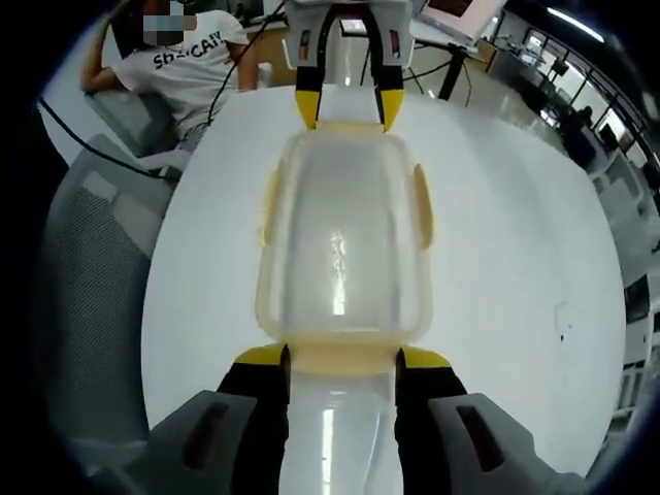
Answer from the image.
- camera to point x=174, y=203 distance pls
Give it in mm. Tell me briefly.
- Around 241 millimetres.
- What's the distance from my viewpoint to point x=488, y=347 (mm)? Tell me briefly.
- 183 millimetres from the camera.
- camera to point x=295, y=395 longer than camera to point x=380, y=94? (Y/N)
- Y
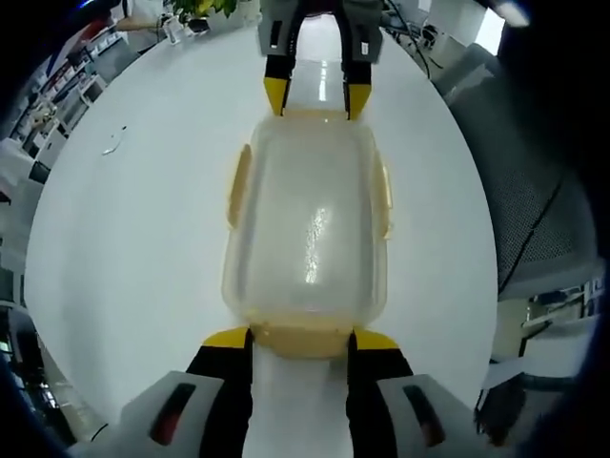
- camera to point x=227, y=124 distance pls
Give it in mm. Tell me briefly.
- Around 209 millimetres.
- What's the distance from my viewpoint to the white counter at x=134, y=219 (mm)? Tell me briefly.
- 174 millimetres from the camera.
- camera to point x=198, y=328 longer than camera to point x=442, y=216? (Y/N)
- N
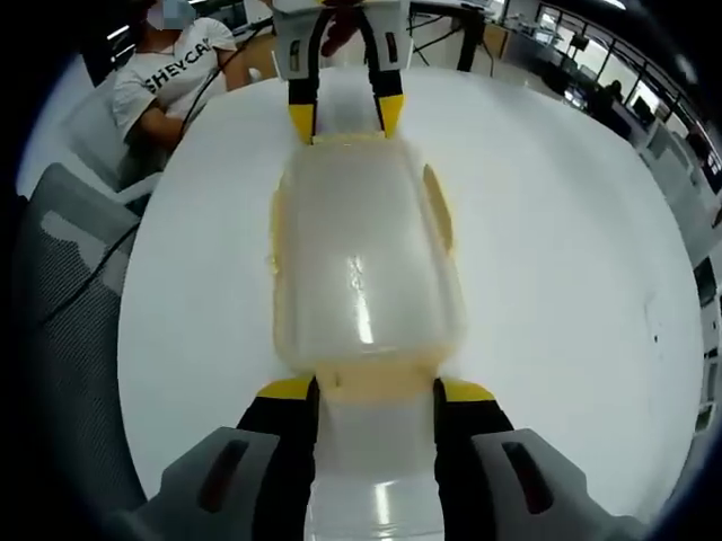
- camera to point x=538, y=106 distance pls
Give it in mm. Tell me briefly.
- Around 267 millimetres.
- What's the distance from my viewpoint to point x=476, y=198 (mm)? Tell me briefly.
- 171 millimetres from the camera.
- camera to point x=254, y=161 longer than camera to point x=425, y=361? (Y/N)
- Y
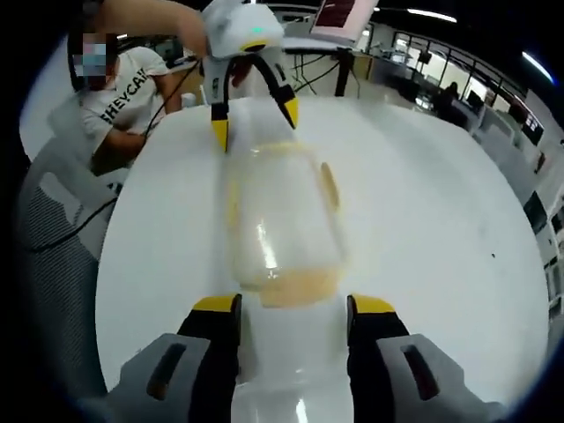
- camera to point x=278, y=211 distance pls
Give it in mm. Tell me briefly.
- Around 196 millimetres.
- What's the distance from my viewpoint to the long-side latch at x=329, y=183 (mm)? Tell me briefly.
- 223 millimetres from the camera.
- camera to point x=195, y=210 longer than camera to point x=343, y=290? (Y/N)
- Y
